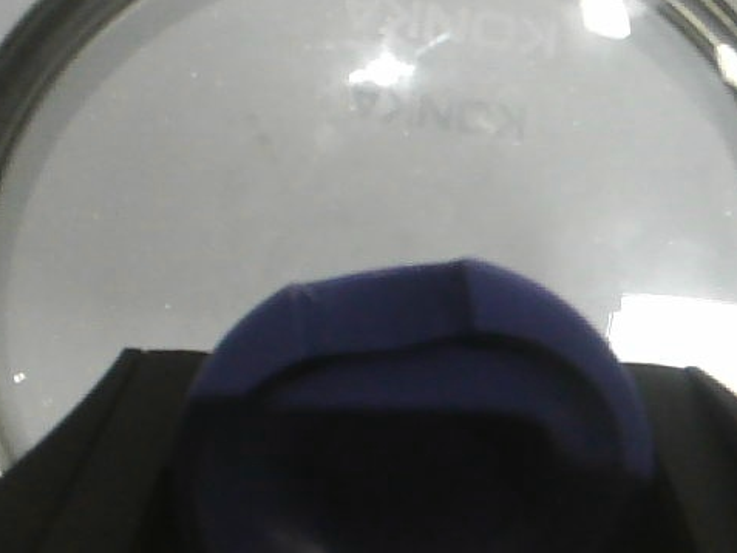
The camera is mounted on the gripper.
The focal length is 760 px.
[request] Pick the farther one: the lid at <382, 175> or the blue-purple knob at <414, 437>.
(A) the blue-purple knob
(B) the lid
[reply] B
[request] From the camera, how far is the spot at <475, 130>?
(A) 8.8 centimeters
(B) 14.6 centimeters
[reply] B
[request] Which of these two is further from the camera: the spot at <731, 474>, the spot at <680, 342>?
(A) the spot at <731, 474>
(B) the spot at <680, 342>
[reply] B
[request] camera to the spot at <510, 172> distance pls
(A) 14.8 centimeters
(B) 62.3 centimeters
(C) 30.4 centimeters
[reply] A
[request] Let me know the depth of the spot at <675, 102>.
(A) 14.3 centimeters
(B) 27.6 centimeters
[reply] A
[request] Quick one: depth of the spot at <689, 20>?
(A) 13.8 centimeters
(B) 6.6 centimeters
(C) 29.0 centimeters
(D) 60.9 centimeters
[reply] A
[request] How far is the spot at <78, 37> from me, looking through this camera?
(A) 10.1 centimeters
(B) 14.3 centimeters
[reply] B
